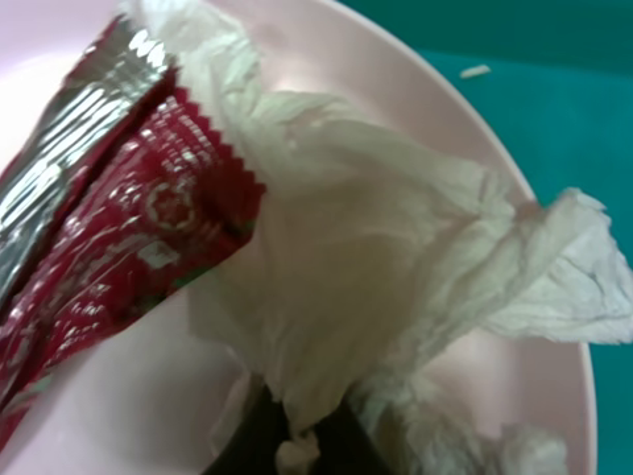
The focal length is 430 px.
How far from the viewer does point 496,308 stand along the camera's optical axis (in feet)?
0.278

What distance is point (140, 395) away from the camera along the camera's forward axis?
98 mm

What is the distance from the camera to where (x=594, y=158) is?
4.05 inches

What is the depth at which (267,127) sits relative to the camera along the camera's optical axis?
85 mm

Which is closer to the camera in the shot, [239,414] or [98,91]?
[98,91]

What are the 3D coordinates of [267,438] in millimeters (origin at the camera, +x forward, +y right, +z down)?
(64, -7, 30)

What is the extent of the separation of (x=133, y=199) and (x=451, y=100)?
63mm

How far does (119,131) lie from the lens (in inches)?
2.96

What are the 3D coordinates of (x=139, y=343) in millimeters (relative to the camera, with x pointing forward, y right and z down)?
(98, -41, 25)

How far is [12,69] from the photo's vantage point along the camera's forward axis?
0.294ft

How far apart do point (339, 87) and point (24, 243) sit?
0.067 meters

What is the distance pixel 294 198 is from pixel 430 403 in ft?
0.168

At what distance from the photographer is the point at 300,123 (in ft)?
0.282

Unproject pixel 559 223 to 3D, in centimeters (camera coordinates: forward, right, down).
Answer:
(8.6, 4.8, -0.3)

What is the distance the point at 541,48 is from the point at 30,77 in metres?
0.117

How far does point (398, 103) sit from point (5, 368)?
0.092m

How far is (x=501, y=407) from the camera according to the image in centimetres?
9.4

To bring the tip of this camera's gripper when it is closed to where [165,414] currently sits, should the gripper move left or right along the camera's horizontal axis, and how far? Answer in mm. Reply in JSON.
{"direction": "left", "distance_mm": 31}

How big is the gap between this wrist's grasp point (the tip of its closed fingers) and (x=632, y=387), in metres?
0.077

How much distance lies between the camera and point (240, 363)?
9.7 centimetres

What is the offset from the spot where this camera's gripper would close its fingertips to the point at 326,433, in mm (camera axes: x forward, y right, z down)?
(-30, 5, -5)

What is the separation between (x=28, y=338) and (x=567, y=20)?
13.3 centimetres

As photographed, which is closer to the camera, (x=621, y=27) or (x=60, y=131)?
(x=60, y=131)
